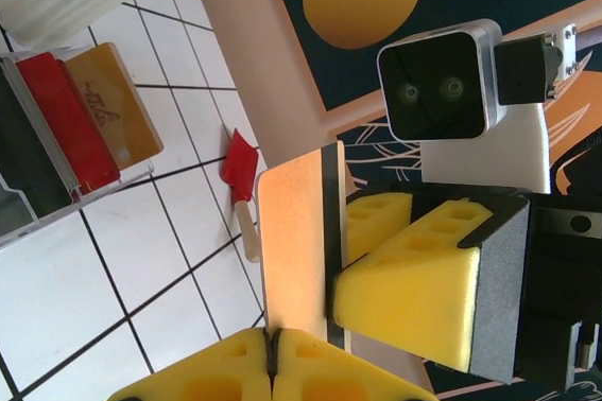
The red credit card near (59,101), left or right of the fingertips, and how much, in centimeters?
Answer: Left: 13.4 centimeters
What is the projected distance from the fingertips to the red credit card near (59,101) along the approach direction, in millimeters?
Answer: 195 millimeters
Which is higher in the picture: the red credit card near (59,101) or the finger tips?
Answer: The red credit card near (59,101)
